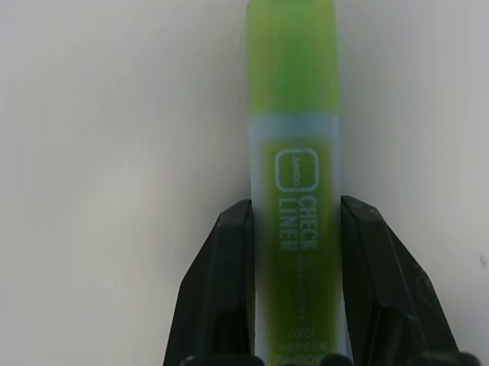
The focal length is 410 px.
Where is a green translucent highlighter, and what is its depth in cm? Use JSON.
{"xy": [291, 28], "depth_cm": 10.4}
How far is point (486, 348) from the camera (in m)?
0.131
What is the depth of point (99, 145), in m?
0.155
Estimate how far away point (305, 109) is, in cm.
10.4
